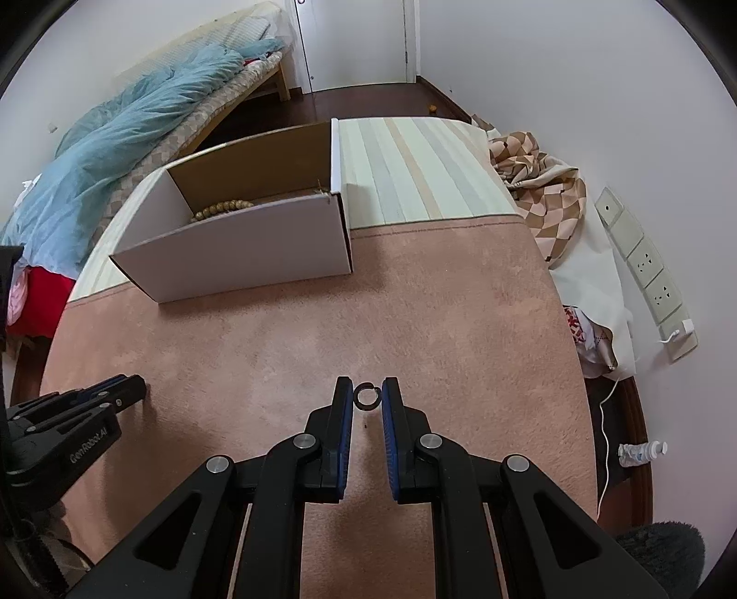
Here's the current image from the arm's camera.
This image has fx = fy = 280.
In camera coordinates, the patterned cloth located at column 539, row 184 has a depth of 56 cm.
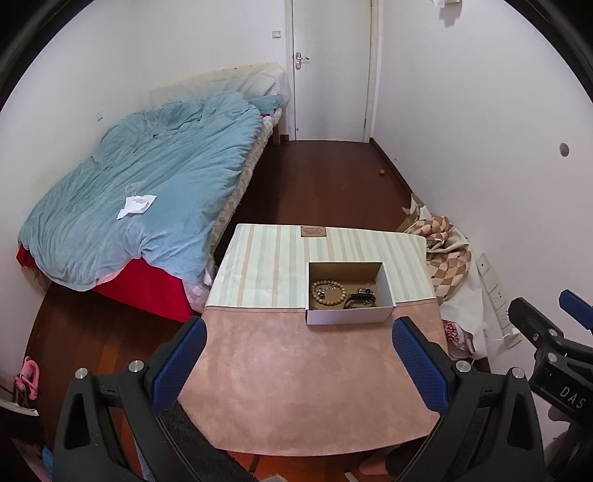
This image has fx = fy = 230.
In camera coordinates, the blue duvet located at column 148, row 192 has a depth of 56 cm.
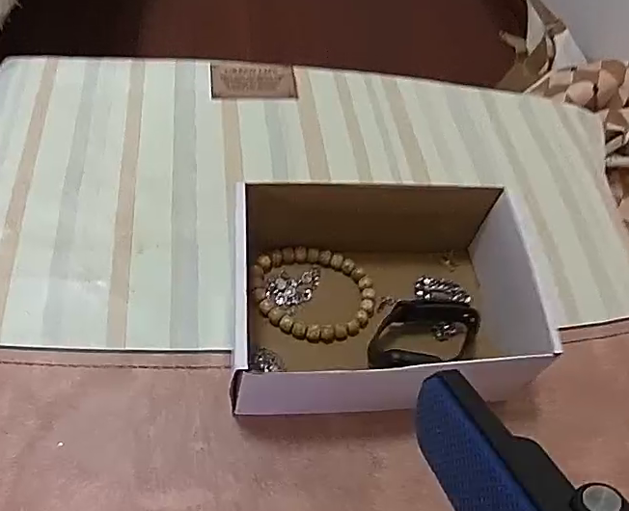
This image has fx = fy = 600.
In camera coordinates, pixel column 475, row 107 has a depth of 53 cm.
